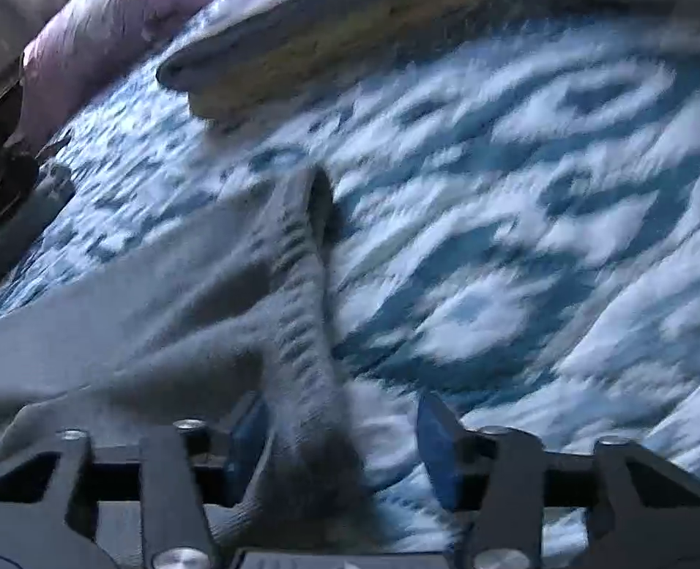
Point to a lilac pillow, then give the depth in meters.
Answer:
[115,15], 1.102 meters

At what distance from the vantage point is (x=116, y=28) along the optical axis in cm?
111.7

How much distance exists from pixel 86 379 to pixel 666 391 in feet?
0.84

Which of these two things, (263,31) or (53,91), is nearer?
(263,31)

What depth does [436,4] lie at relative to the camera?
382 millimetres

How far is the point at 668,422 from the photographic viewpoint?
0.397ft

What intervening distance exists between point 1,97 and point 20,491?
6.699 ft

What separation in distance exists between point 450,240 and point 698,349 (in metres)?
0.11

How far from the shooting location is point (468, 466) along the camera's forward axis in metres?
0.09

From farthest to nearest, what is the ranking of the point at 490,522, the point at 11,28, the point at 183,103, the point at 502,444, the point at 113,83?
1. the point at 11,28
2. the point at 113,83
3. the point at 183,103
4. the point at 502,444
5. the point at 490,522

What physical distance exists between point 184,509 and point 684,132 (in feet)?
0.69

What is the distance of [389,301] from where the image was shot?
0.20 meters

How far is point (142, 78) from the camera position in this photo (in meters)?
0.98

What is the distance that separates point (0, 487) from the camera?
0.227 ft

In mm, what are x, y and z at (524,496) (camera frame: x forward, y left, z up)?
(73, -26, -31)

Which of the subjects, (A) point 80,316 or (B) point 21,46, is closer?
(A) point 80,316

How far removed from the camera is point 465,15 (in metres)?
0.37

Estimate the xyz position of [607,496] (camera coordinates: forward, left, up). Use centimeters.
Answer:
(7.0, -3.8, -3.1)
